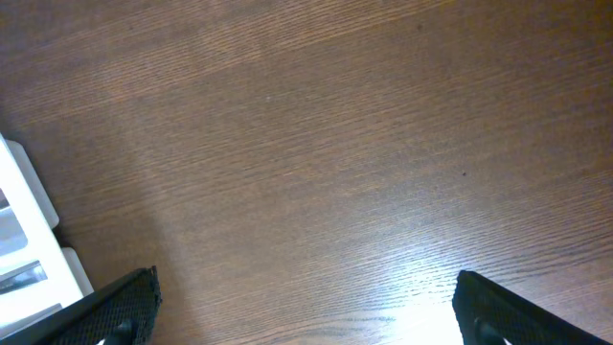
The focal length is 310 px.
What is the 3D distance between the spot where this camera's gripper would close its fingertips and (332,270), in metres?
0.210

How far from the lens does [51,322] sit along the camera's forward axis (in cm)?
6.1

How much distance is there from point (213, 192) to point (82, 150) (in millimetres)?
126

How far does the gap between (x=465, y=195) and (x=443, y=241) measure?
48mm

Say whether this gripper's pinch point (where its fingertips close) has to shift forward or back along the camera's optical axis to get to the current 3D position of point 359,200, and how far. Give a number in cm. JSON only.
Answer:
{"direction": "forward", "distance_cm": 19.3}

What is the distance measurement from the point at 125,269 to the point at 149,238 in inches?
1.57

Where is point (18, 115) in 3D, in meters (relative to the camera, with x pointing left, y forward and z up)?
(0.261, 0.282, 0.051)

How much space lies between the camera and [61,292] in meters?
0.252

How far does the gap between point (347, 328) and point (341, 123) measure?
19.7 cm

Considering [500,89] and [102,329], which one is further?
[500,89]

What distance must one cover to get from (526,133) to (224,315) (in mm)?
330

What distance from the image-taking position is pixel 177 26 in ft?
0.899

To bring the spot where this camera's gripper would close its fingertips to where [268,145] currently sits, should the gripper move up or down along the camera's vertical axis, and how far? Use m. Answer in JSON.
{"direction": "up", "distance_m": 0.059}

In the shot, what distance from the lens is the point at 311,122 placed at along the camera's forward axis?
11.08 inches

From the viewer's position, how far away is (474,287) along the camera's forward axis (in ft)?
0.276

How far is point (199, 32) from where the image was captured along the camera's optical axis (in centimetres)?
27.5

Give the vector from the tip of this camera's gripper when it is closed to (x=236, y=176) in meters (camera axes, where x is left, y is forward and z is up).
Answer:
(0.062, 0.192, 0.030)

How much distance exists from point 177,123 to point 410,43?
0.221 m

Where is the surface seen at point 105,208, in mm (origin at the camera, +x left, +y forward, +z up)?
(186, 290, -35)

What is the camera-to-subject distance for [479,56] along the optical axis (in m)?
0.275

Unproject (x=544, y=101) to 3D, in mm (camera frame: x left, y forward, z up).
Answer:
(-218, 278, 63)

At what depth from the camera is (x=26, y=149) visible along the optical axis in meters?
0.285

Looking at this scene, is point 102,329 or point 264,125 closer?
point 102,329

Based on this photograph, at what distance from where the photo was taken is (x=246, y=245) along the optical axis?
293 mm

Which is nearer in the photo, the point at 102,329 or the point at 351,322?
the point at 102,329
